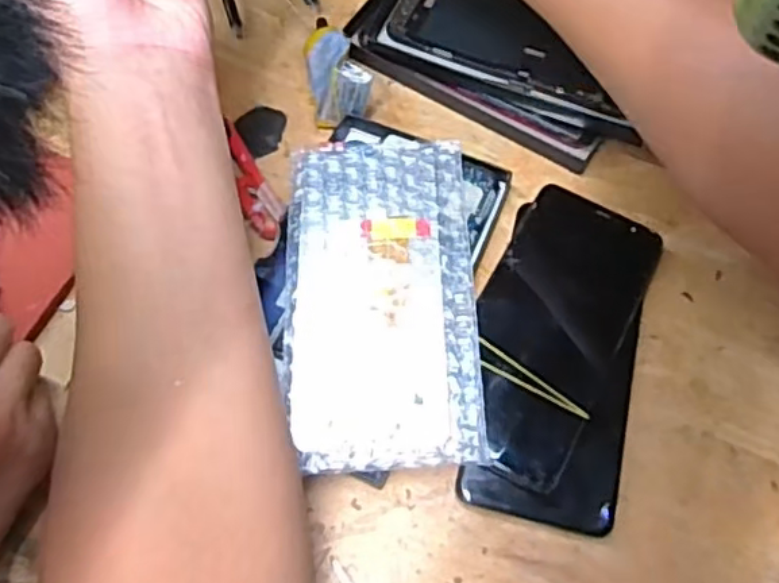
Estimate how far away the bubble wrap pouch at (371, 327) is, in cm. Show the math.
Endpoints: (365, 139), (390, 474)
True span ~ 16.4 cm
Apparent span = sqrt((390 - 365)**2 + (474 - 139)**2) = 336 px
Focal length ~ 780 px
Distance from the camera = focal length * true span / apparent span = 780 * 16.4 / 336 = 38.1 cm
